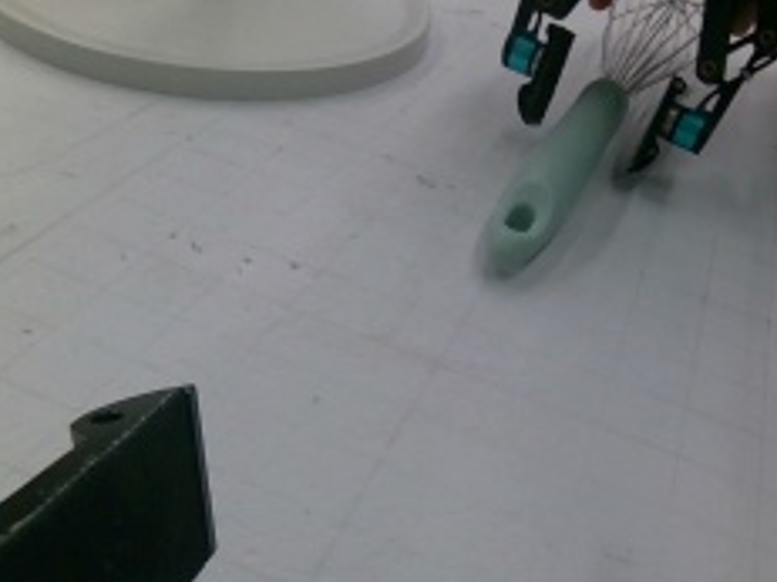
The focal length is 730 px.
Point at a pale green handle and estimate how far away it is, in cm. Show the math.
Pixel: (549, 179)
Edges: (525, 158), (580, 192)
Apparent size = √((580 - 525)² + (192 - 158)²) = 65 px
Actual size ≈ 2.3 cm
Distance from the camera = focal length · actual size / apparent size = 730 · 2.3 / 65 = 25.8 cm
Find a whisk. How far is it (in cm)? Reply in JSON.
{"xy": [516, 233], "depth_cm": 23.6}
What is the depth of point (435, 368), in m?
0.206
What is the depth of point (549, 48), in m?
0.292
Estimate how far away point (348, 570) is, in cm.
15.6
